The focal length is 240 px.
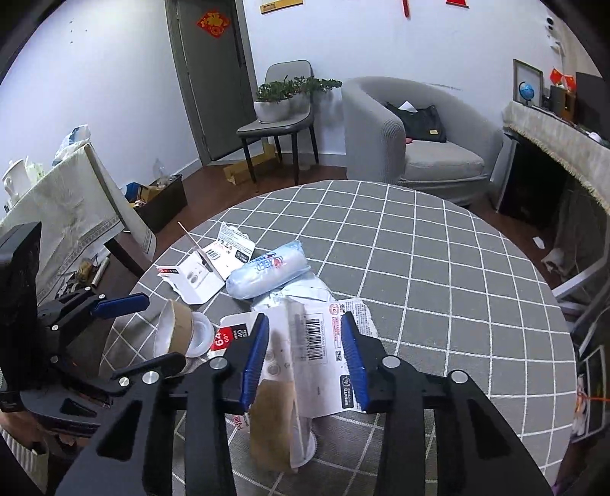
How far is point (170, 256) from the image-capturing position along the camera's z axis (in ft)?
0.858

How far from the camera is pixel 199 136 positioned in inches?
78.17

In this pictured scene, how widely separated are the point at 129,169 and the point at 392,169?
6.242 ft

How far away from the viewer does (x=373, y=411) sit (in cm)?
6.4

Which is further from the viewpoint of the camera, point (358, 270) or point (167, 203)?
point (167, 203)

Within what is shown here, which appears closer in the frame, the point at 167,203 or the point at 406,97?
the point at 406,97

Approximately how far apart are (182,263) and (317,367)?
200mm

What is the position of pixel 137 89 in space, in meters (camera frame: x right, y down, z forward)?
(-1.384, -1.392, 1.177)

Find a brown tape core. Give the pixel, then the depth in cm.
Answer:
(273, 427), 8.9 cm

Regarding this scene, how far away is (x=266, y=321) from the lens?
11.1cm

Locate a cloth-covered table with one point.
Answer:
(69,202)

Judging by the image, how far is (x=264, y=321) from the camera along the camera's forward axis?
0.109m

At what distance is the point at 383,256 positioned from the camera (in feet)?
0.717

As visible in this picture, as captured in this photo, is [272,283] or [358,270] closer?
[272,283]

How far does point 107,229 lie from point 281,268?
0.641 meters

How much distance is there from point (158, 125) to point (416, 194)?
2195 mm

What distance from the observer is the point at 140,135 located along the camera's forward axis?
1.405 m

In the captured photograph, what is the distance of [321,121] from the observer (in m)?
1.444

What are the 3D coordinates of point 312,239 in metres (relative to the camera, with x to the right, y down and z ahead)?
(0.008, -0.019, 0.249)
